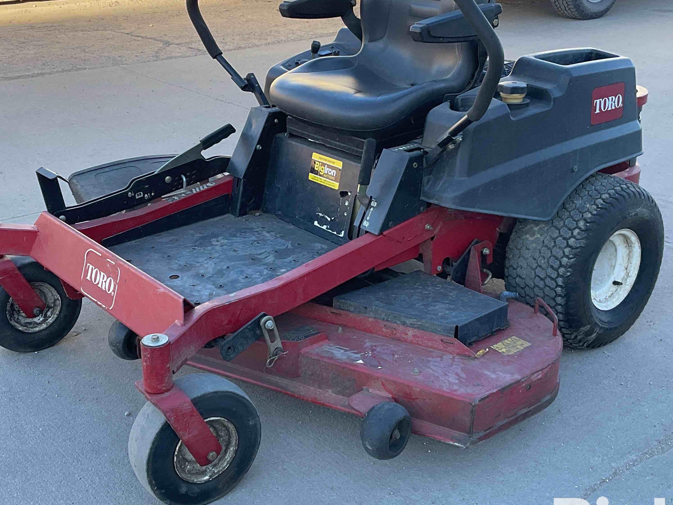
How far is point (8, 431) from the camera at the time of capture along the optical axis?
9.40 ft

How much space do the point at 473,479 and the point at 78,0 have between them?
8.20m

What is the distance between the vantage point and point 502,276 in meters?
3.45

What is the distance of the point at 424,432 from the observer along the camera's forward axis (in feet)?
8.59

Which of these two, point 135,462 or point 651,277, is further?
point 651,277

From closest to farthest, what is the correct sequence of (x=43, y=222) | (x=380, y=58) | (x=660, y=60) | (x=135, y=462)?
(x=135, y=462), (x=43, y=222), (x=380, y=58), (x=660, y=60)

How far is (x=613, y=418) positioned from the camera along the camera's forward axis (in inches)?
116

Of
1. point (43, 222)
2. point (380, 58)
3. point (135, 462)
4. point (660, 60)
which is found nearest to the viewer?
point (135, 462)

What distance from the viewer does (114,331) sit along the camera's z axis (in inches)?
122

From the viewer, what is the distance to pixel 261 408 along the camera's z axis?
2.97 m

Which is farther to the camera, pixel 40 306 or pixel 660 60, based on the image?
pixel 660 60

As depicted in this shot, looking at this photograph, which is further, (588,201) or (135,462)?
(588,201)

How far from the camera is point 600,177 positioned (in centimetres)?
333

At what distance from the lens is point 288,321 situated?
299 centimetres

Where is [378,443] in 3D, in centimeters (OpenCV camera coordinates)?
(11, 51, 248)

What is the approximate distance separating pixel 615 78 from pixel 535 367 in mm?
1252

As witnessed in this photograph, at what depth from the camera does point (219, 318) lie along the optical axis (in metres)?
2.58

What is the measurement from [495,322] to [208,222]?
1.18 m

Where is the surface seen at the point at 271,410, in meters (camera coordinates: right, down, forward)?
(-0.21, 0.50, 2.95)

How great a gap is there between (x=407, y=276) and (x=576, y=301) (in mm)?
577

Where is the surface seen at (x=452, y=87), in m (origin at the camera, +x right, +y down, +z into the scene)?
(0.41, -0.59, 3.27)

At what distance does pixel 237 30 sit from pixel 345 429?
5952 mm

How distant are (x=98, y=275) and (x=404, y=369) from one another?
95 cm
